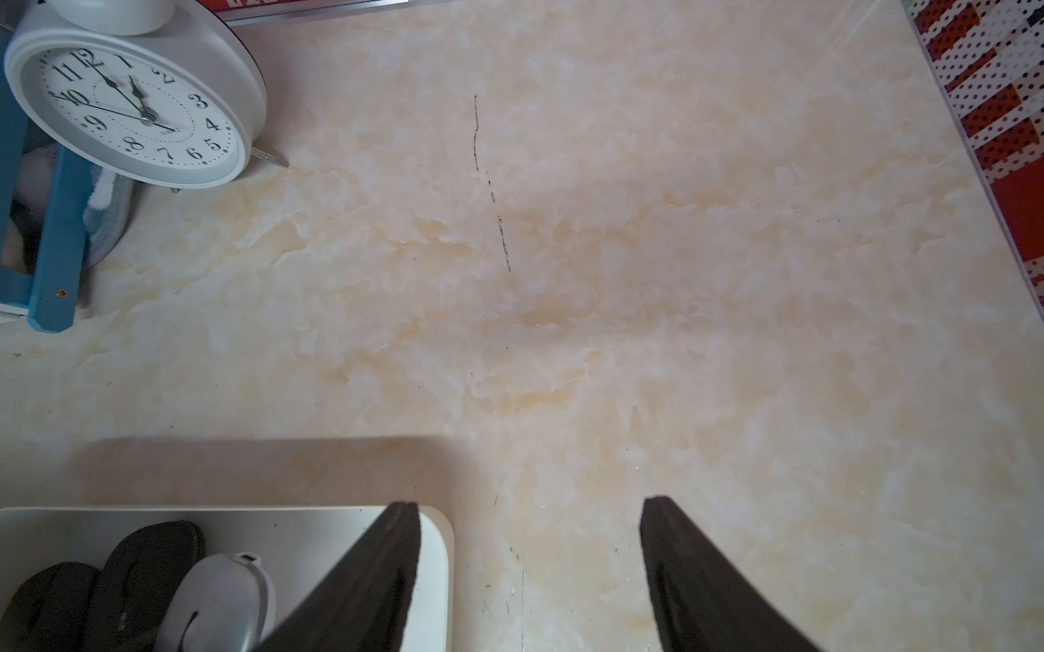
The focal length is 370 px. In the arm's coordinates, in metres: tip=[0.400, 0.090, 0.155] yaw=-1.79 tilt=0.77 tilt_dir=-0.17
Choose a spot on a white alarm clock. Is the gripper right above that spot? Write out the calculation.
White alarm clock: at (154, 102)
Spot straight below the gripper: (536, 480)
Offset right in the image ≈ -0.233 m
Offset up in the image ≈ 0.204 m
Image right, in the arm's axes = (cos(yaw), sin(yaw)) = (cos(-1.79), sin(-1.79)) = (-0.217, -0.976)
Image up, in the arm's axes = (-sin(yaw), cos(yaw)) = (0.976, -0.217)
Move = offset right × image right + offset up × image up = -0.233 × (-0.217, -0.976) + 0.204 × (0.976, -0.217) = (0.250, 0.183) m
Goal = tip + move = (0.400, 0.090) + (0.250, 0.183) = (0.650, 0.273) m
Distance to move = √(0.250² + 0.183²) = 0.310 m
Lined up (within 0.02 m)? 0.310 ≥ 0.02, so no
